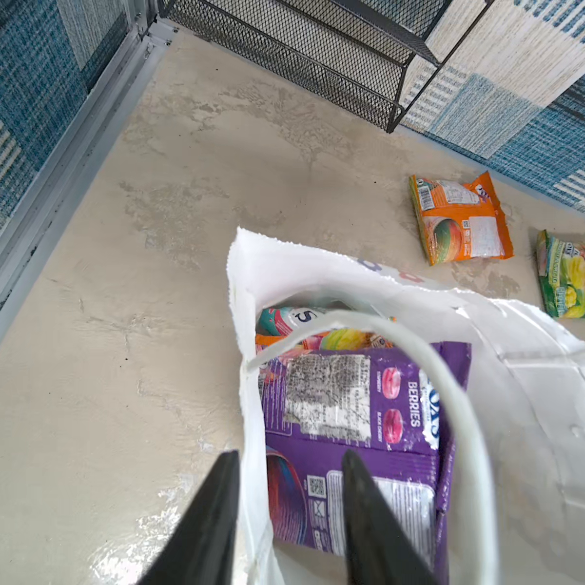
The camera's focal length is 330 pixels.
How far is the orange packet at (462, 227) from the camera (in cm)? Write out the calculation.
Real size ≈ 11.2 cm
Edge pixels: (458, 183), (465, 259)
Size in pixels = √((465 − 458)² + (259 − 183)²) = 76 px
Depth = focal length × real size / size in pixels = 330 × 11.2 / 76 = 48.6 cm
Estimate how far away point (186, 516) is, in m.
0.067
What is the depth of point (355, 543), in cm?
7.4
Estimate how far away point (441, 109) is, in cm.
55.3
